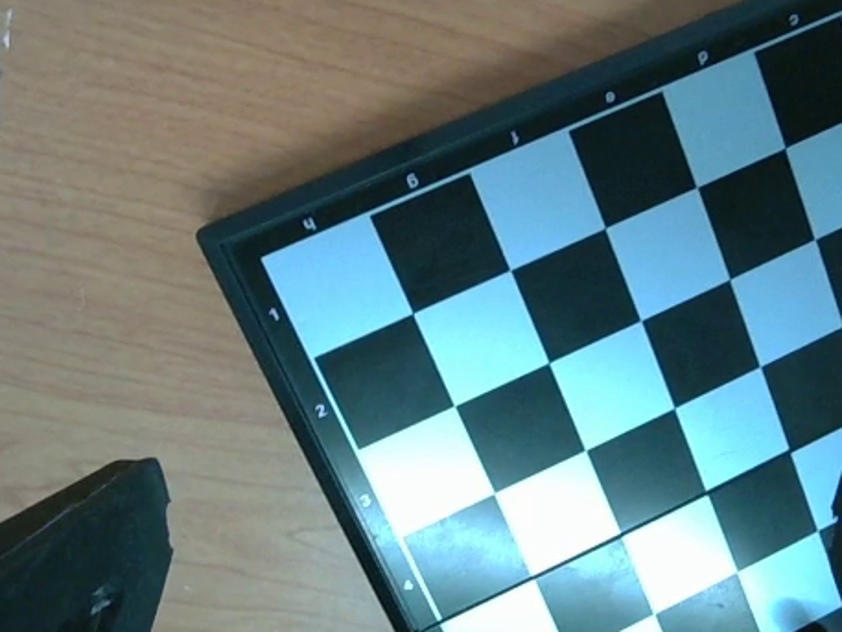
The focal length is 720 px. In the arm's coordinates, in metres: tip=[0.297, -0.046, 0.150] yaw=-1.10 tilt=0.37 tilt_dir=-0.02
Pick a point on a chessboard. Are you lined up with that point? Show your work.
Chessboard: pixel (583, 341)
Spot straight below the gripper: (427, 317)
Offset right in the image ≈ 0.048 m
Offset up in the image ≈ -0.010 m
Image right, in the arm's axes = (cos(yaw), sin(yaw)) = (cos(-1.10), sin(-1.10)) = (0.454, -0.891)
Image up, in the arm's axes = (-sin(yaw), cos(yaw)) = (0.891, 0.454)
Move = offset right × image right + offset up × image up = 0.048 × (0.454, -0.891) + (-0.010) × (0.891, 0.454) = (0.013, -0.047) m
New position = tip + move = (0.297, -0.046) + (0.013, -0.047) = (0.310, -0.093) m
Length of the move = √(0.013² + (-0.047)²) = 0.049 m
Lined up (within 0.02 m)? 0.049 ≥ 0.02, so no
